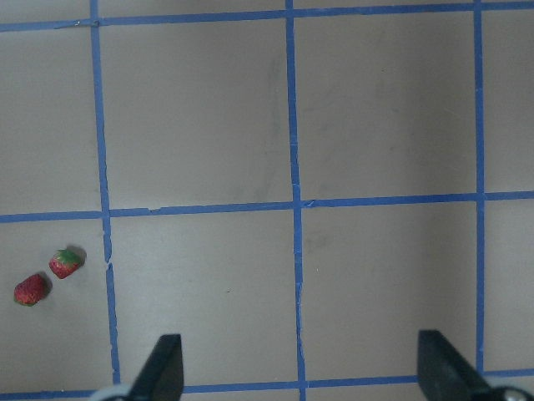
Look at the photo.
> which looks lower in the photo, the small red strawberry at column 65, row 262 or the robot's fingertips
the robot's fingertips
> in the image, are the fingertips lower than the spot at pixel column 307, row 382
no
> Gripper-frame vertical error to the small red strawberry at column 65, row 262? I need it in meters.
0.048 metres down
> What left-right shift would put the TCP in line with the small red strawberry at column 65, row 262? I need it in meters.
0.261 metres left
